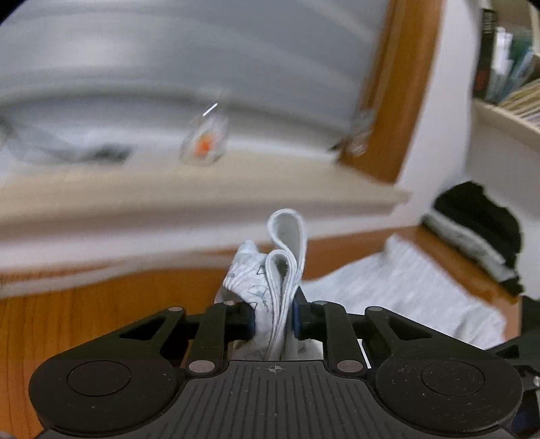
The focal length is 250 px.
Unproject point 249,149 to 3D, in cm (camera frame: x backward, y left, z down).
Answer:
(-38.8, 4.4, -12.5)

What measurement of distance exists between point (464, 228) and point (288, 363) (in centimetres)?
79.4

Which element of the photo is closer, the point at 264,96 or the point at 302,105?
the point at 264,96

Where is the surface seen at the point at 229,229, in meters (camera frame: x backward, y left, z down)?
(-0.328, 0.063, 0.000)

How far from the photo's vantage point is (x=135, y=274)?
247 mm

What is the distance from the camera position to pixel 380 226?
0.563m

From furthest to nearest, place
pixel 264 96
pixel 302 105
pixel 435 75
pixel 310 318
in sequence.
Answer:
pixel 435 75 → pixel 302 105 → pixel 264 96 → pixel 310 318

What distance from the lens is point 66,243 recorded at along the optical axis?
20.2cm

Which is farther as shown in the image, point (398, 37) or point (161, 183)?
point (398, 37)

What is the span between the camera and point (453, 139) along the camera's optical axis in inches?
23.99

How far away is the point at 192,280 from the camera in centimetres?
27.0

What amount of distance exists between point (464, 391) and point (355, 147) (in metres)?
0.474

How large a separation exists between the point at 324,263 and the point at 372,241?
0.576 ft

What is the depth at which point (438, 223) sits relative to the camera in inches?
26.34

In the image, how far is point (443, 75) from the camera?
0.434 m

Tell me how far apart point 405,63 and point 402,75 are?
28 mm

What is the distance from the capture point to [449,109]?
518 mm

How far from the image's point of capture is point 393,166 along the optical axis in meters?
0.452

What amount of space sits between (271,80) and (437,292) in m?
0.420

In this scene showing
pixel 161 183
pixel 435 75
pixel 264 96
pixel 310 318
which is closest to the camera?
pixel 310 318

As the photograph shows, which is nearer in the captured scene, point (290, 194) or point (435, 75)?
point (290, 194)

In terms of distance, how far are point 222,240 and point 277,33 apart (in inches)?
11.83

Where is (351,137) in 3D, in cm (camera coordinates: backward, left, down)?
(-45.8, -14.4, -17.7)
